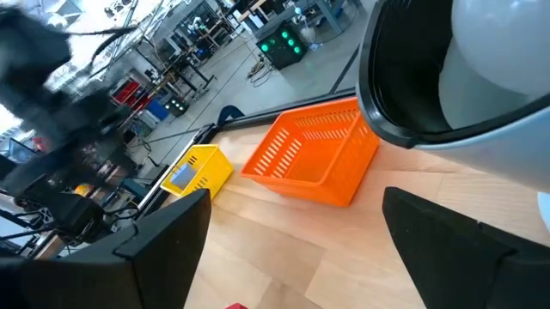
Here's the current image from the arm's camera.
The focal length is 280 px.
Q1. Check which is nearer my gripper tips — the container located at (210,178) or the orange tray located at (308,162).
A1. The orange tray.

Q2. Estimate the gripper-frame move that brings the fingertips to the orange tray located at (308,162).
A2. Right: 3.4 cm, then down: 8.7 cm, then forward: 24.6 cm.

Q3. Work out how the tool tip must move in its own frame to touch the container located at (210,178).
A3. Left: 12.2 cm, then down: 15.9 cm, then forward: 34.5 cm.

